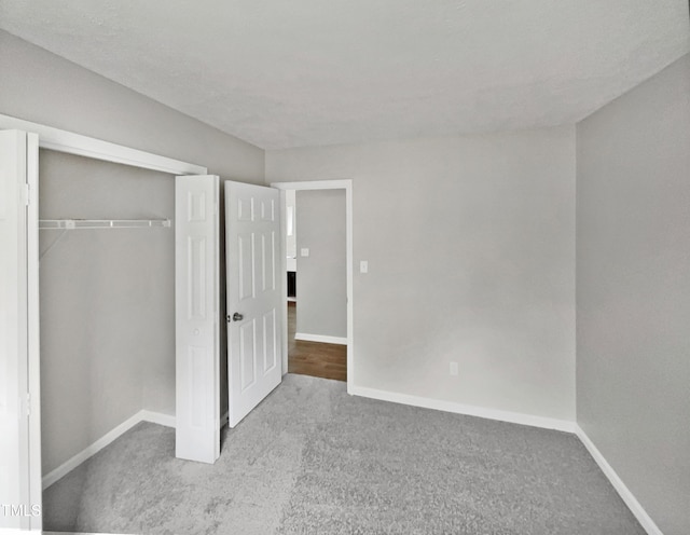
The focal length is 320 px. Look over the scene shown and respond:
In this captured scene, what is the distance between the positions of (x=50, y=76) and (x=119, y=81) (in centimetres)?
34

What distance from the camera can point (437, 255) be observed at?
2896 millimetres

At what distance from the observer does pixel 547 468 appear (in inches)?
86.4

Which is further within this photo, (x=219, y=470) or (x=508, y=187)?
(x=508, y=187)

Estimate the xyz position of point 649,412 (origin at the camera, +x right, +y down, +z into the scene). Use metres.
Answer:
(1.64, 0.78, 1.75)

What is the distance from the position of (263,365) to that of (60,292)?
64.1 inches

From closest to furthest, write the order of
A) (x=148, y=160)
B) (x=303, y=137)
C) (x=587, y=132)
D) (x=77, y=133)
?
(x=77, y=133) → (x=148, y=160) → (x=587, y=132) → (x=303, y=137)

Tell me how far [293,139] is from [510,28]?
6.56ft

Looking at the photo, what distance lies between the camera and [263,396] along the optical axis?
3078 mm

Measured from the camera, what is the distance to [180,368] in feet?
7.52

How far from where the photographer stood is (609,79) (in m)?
1.75

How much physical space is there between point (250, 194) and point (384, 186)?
1206 mm

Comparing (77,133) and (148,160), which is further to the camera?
(148,160)

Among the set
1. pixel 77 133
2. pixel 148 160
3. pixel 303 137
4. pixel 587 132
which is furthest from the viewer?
pixel 303 137

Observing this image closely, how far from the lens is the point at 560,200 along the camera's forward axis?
256 centimetres

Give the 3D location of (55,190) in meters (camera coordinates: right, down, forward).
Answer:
(-1.86, -0.50, 2.09)

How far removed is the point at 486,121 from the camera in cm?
244

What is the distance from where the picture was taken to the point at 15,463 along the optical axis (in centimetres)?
125

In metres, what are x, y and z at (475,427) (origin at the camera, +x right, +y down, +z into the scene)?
(1.08, 1.32, 2.68)

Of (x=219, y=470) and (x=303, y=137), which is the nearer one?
(x=219, y=470)

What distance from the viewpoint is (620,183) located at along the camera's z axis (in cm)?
198

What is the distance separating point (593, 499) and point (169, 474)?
2.65m

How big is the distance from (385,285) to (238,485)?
1898mm
